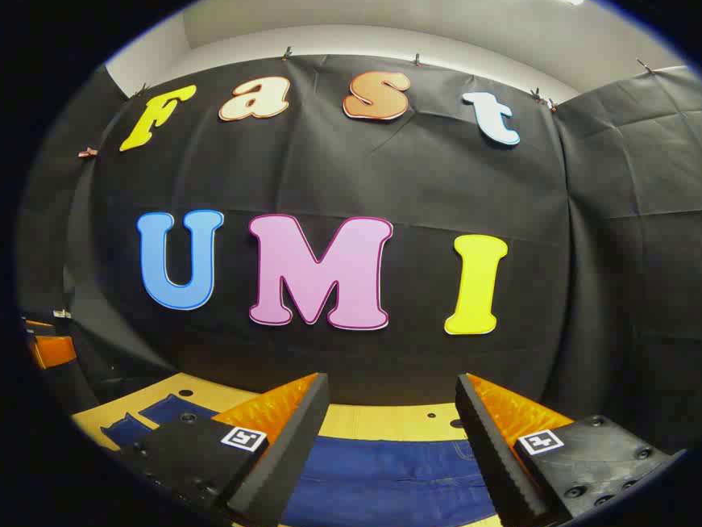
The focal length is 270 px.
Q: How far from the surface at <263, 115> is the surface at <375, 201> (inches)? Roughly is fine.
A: 18 inches
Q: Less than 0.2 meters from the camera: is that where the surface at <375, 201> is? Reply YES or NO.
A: NO
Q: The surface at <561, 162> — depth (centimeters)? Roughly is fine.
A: 58 centimeters
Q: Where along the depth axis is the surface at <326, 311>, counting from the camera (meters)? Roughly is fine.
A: 0.55 meters
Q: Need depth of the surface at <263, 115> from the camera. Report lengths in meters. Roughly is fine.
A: 0.57 meters
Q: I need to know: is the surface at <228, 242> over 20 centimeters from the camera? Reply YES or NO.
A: YES
